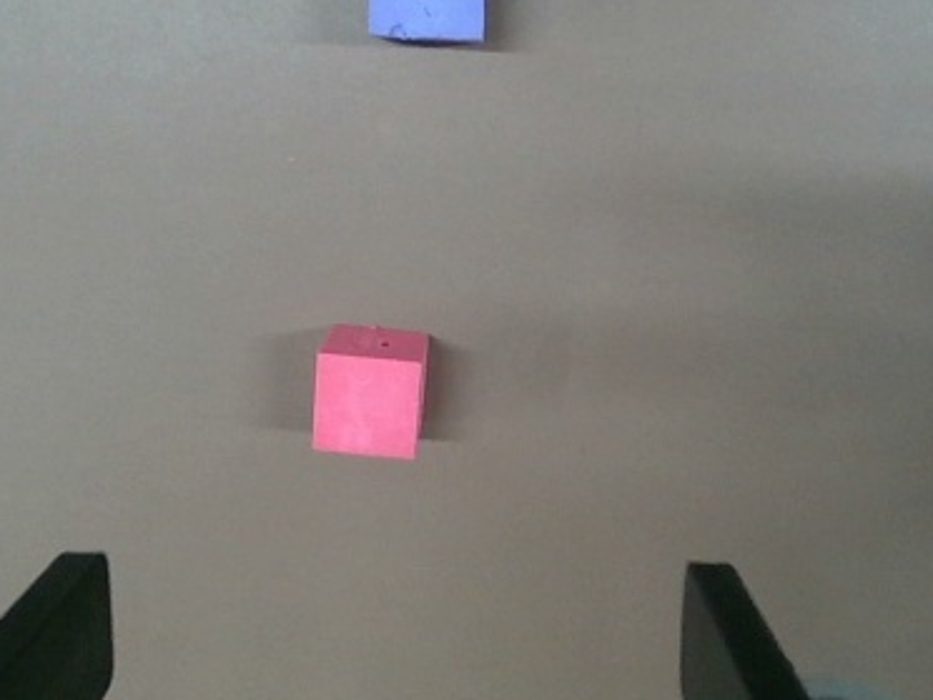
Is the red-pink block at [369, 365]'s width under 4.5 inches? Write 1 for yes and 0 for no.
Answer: 1
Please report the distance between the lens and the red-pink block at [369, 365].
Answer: Looks like 55.1 centimeters.
